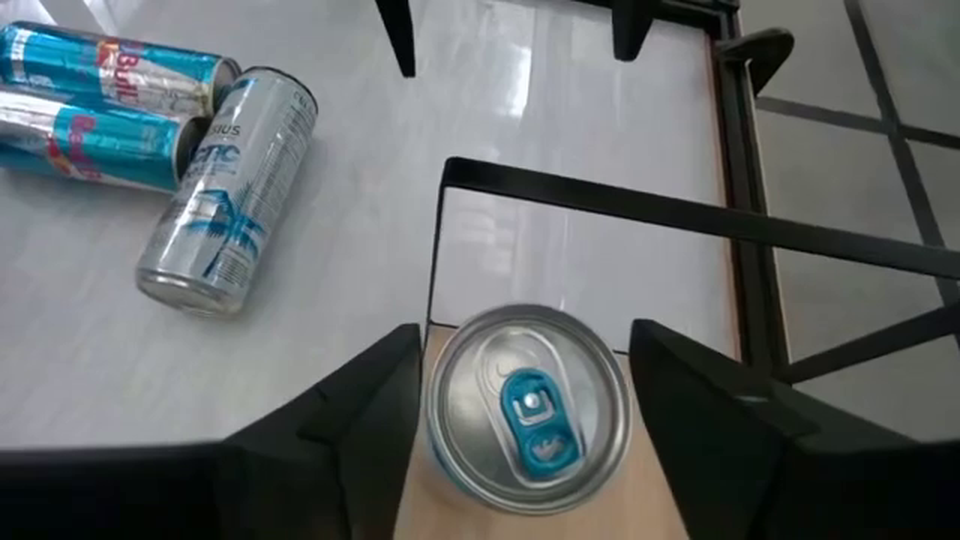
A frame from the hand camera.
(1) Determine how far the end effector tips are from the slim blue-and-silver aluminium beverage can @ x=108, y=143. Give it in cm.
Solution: Something like 30.2 centimetres.
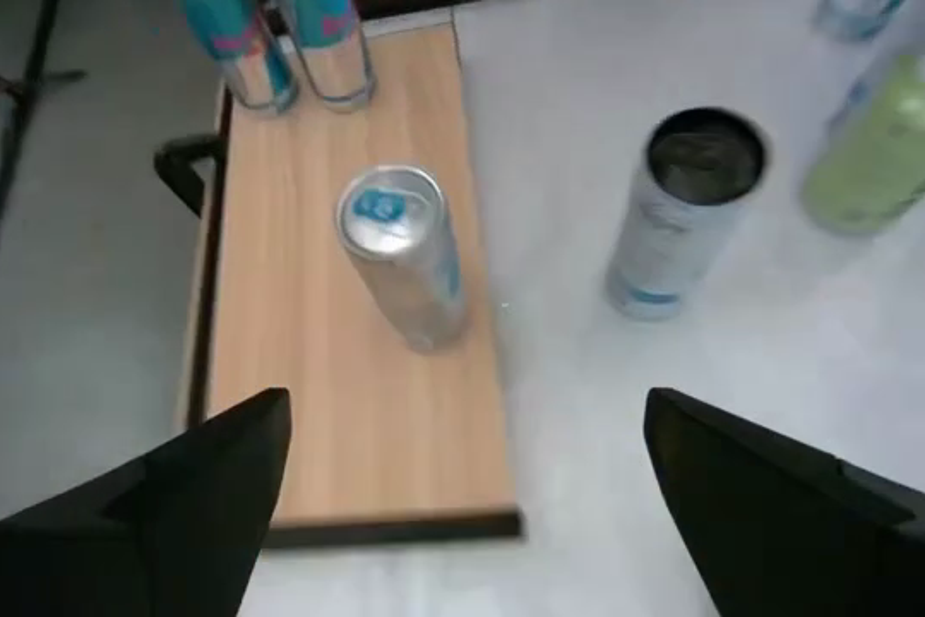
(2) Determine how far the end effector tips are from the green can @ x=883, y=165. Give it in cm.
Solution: Something like 36.3 centimetres.
